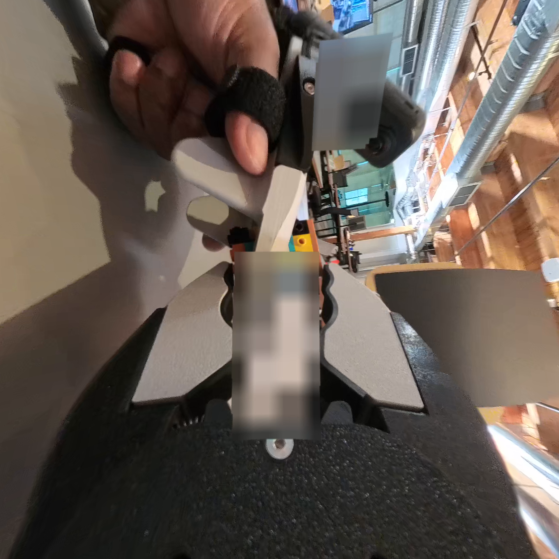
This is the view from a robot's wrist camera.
Of the spot at pixel (212, 191) and the spot at pixel (283, 29), is the latter farther from the camera? (yes/no) -> Yes.
Of the spot at pixel (199, 224) and the spot at pixel (556, 489), is the latter farther from the camera? (yes/no) -> Yes.
Of the spot at pixel (199, 32) and the spot at pixel (482, 249), is the latter farther from the camera? (yes/no) -> Yes.
Would you say the spot at pixel (411, 339) lies more than 3.5 cm from where the camera is? (yes/no) -> Yes.
